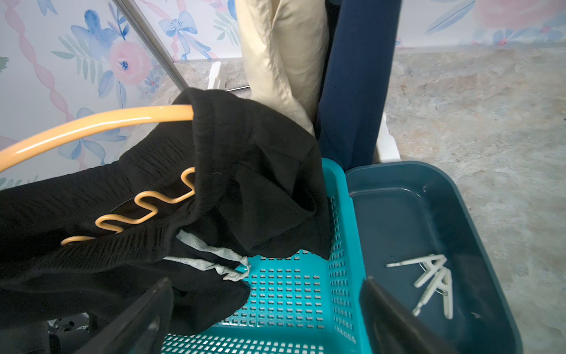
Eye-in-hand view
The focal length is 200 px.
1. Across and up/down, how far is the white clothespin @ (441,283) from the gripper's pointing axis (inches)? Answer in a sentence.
You'd move 9.4 inches to the right and 6.3 inches down.
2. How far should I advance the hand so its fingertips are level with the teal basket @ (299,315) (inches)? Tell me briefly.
4.9 inches.
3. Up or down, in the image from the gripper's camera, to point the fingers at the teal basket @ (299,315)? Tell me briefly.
Down, in the camera frame.
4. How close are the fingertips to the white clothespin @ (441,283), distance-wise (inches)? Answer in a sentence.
I'd put it at 12.4 inches.
